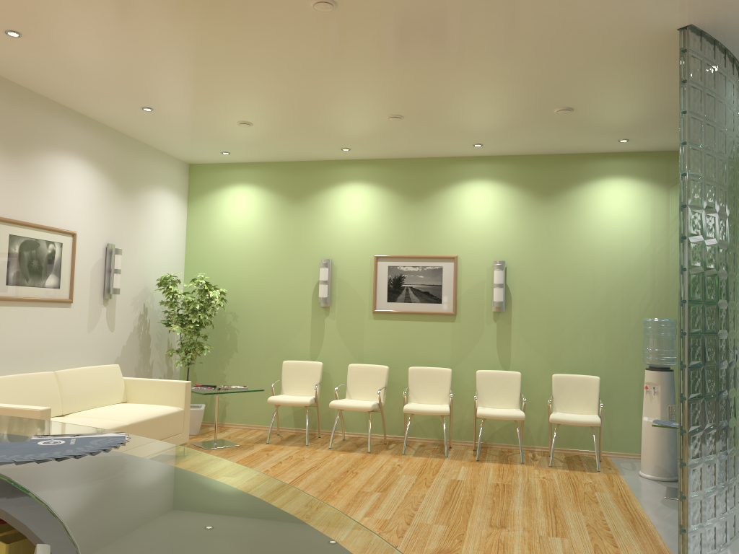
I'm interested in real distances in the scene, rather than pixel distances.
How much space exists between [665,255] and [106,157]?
606cm

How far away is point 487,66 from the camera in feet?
15.8

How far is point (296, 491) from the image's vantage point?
1.15 meters

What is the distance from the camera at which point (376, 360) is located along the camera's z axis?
761 cm

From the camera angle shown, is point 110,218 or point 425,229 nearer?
point 110,218

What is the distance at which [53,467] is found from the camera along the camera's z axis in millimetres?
1271

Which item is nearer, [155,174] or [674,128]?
[674,128]

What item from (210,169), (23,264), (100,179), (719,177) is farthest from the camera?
(210,169)

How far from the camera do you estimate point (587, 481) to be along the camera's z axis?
5842 millimetres

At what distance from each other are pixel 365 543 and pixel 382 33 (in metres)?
3.96

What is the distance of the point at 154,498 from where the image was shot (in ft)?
3.55

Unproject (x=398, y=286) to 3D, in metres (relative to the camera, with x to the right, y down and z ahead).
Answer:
(0.34, 0.11, 7.60)

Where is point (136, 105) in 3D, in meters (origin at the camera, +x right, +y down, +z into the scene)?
(-2.18, -1.61, 6.01)

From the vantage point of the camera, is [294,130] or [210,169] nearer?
[294,130]

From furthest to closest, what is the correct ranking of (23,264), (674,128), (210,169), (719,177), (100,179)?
(210,169) → (100,179) → (674,128) → (23,264) → (719,177)

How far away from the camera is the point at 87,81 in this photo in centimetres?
541

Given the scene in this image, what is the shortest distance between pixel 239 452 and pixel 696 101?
16.9 feet

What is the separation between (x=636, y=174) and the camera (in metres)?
7.07

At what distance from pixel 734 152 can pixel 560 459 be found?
3623 mm

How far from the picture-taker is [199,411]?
24.2 feet

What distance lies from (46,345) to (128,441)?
4985mm

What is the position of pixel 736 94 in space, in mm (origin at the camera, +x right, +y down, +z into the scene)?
(2631, -1307, 4589)

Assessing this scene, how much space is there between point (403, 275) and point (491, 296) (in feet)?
3.46
